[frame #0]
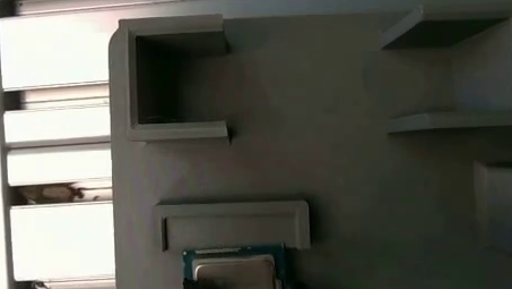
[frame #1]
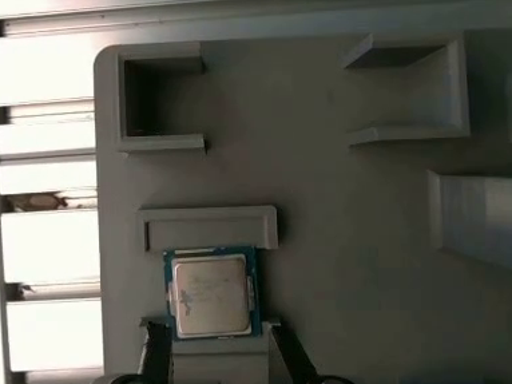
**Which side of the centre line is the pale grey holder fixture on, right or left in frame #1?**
Left.

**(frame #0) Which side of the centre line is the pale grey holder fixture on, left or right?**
Right.

